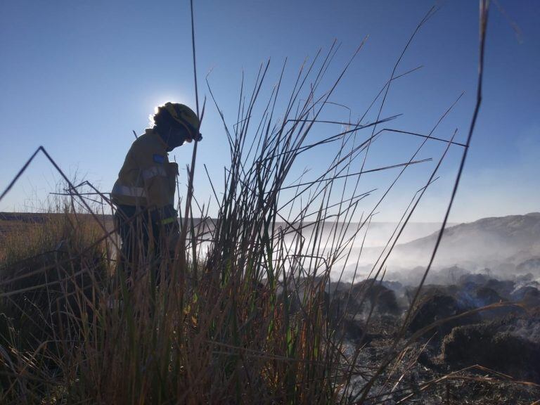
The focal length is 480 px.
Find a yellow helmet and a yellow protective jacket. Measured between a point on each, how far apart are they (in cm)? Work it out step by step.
Yellow helmet: pixel (185, 118), depth ≈ 326.0 cm
Yellow protective jacket: pixel (146, 175), depth ≈ 301.1 cm
Offset in the image plane ≈ 45.2 cm
Depth offset = 326.0 - 301.1 = 24.9 cm
Total distance = √(offset in the image plane² + depth offset²) = √(45.2² + 24.9²) = 51.6 cm
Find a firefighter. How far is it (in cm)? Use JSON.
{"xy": [151, 190], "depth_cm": 306.7}
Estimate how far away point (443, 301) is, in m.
3.887
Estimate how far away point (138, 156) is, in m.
3.194
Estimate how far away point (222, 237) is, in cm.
176.4
